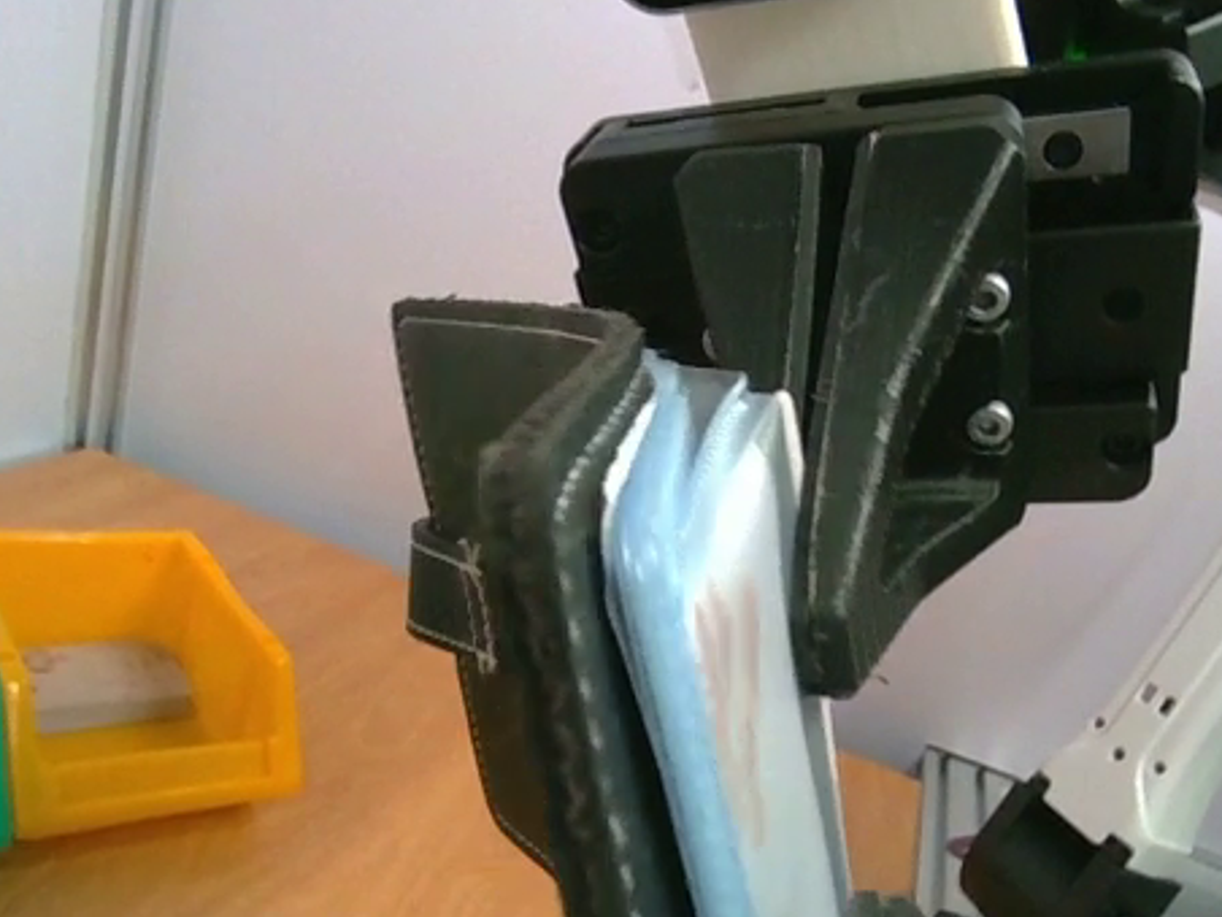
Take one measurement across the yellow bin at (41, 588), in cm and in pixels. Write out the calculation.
True span ≈ 11.9 cm
Edges: (1, 683), (273, 637)
Apparent span = sqrt((273 - 1)^2 + (683 - 637)^2) = 276 px
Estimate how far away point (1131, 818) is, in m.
0.45
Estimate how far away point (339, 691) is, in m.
0.64
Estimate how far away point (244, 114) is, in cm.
76.1
